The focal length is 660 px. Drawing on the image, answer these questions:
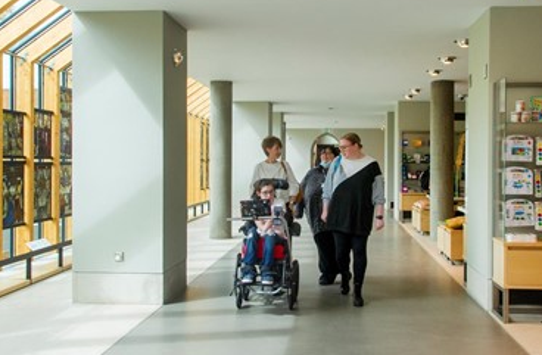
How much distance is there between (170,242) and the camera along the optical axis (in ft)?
22.1

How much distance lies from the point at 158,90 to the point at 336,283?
121 inches

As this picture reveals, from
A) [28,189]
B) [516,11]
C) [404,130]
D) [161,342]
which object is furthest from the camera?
[404,130]

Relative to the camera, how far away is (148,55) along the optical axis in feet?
21.2

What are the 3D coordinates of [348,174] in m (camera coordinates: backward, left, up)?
(-6.44, -0.76, 0.03)

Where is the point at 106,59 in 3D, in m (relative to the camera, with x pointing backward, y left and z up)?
(-6.52, 1.61, 1.16)

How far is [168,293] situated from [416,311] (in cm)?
244

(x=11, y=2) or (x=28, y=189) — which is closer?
(x=11, y=2)

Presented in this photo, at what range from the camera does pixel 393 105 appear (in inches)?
648

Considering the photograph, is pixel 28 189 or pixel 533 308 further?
pixel 28 189

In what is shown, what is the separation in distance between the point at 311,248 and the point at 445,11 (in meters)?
5.35

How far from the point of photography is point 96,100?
657 cm

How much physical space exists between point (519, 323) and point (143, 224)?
3.58 m

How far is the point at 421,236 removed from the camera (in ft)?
41.0

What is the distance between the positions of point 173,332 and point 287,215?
1.77 m

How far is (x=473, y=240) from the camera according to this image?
6.69 meters

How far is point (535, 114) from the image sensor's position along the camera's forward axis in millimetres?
5738

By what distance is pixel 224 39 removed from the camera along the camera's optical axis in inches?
315

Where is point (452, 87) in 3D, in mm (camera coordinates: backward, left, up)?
(-11686, -3261, 1611)

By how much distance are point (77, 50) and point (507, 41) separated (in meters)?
4.13

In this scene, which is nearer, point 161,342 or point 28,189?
point 161,342

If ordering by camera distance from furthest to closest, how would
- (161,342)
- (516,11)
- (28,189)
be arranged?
1. (28,189)
2. (516,11)
3. (161,342)

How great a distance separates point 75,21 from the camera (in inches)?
258
